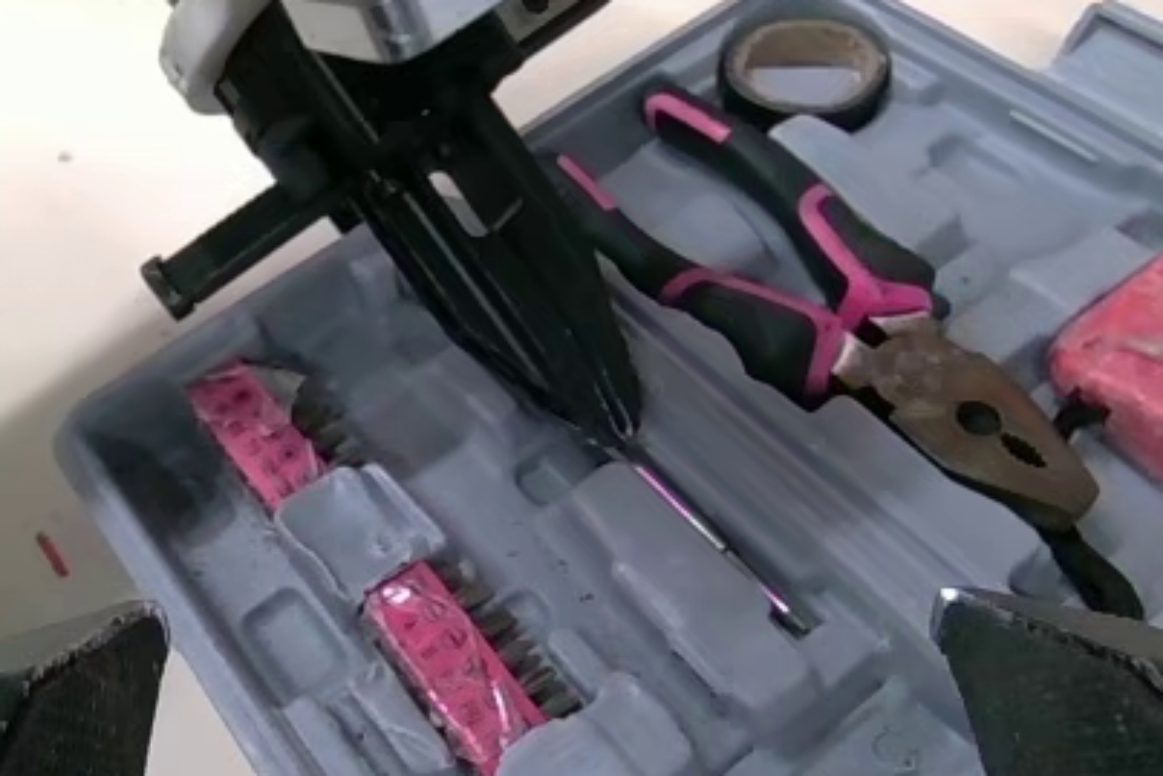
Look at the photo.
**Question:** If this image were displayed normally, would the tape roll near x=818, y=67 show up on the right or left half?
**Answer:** right

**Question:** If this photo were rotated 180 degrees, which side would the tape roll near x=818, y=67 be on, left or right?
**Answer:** left

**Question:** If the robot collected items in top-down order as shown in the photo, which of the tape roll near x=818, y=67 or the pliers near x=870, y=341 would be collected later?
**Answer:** the pliers

